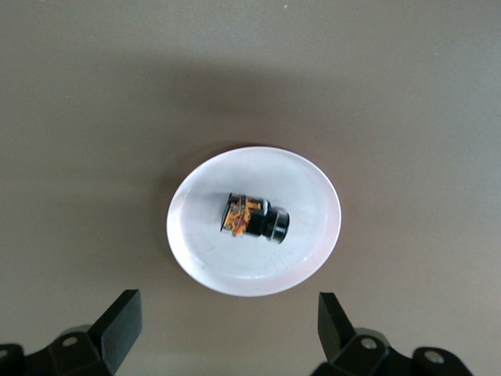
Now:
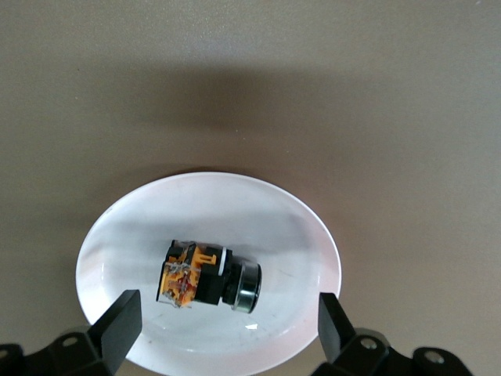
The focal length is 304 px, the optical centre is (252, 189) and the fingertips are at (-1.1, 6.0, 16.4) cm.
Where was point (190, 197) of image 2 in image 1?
[246, 163]
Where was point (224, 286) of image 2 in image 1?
[265, 223]
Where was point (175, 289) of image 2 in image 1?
[233, 223]
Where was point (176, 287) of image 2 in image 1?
[234, 222]
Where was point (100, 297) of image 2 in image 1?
[177, 230]
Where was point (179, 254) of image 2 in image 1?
[237, 201]
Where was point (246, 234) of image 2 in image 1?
[280, 192]
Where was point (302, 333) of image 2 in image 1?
[310, 265]
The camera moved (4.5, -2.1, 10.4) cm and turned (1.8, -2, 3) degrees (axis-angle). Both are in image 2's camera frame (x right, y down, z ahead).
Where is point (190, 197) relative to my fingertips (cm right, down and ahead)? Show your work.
In image 1: (246, 163)
Lens distortion: small
Corrected for the turn = (246, 163) rotated by (-1.8, 2, -3) degrees = (256, 173)
Parallax in x = 256 - 190 = 66 px
Pixels from centre = 256 - 252 = 4 px
Depth = (focal length · move right - pixels from centre · move ahead) / parallax = (304 · 4.5 - 4 · 10.4) / 66 = (1368 - 41.6) / 66 = 1326.4 / 66 = 20.1 cm
Right of the camera = (x - centre x) · depth / focal length = (190 - 252) · 20.1 / 304 = -4.1 cm
Down from the camera = (y - centre y) · depth / focal length = (197 - 189) · 20.1 / 304 = 0.5 cm
From the fingertips = (right, down, depth) - fingertips = (-4.1, 0.5, 20.1) - (-1.1, 6.0, 16.4) = (-3.0, -5.5, 3.7) cm
Between the fingers? no
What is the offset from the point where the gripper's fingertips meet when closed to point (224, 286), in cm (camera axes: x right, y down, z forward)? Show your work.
In image 1: (265, 223)
Lens distortion: small
Corrected for the turn = (265, 223) rotated by (-1.8, 2, -3) degrees = (278, 232)
Parallax in x = 278 - 224 = 54 px
Pixels from centre = 278 - 252 = 26 px
Depth = (focal length · move right - pixels from centre · move ahead) / parallax = (304 · 4.5 - 26 · 10.4) / 54 = (1368 - 270.4) / 54 = 1097.6 / 54 = 20.3 cm
Right of the camera = (x - centre x) · depth / focal length = (224 - 252) · 20.3 / 304 = -1.9 cm
Down from the camera = (y - centre y) · depth / focal length = (286 - 189) · 20.3 / 304 = 6.5 cm
From the fingertips = (right, down, depth) - fingertips = (-1.9, 6.5, 20.3) - (-1.1, 6.0, 16.4) = (-0.8, 0.5, 3.9) cm
Between the fingers? no
